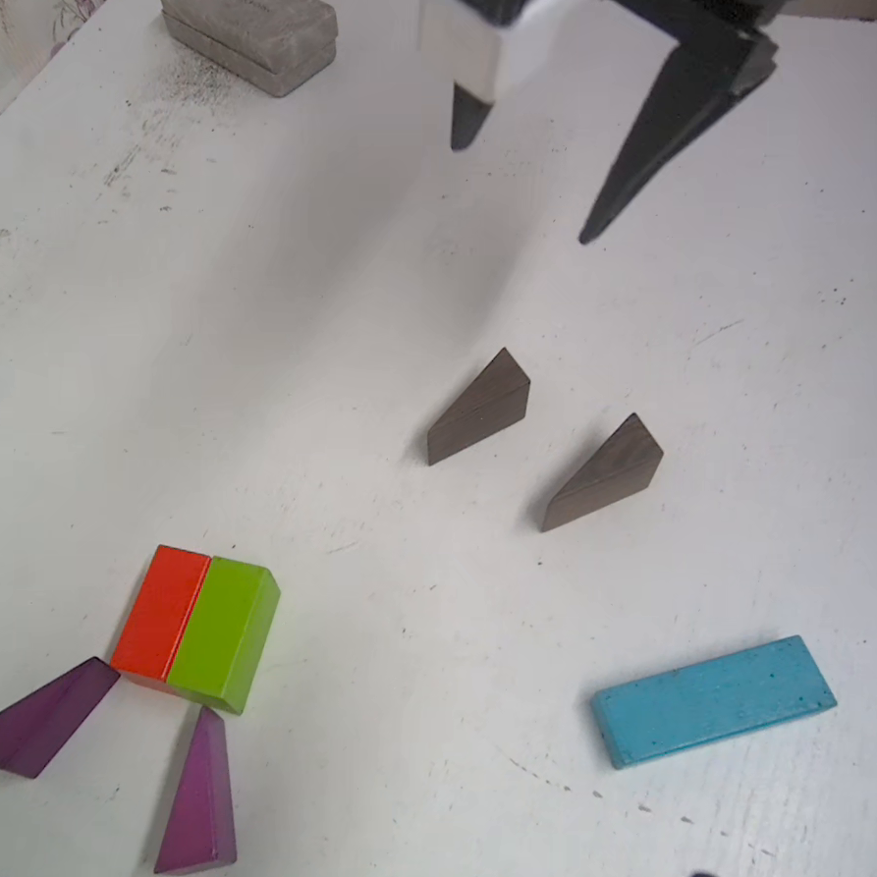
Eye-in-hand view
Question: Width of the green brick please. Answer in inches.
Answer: Roughly 1.4 inches.

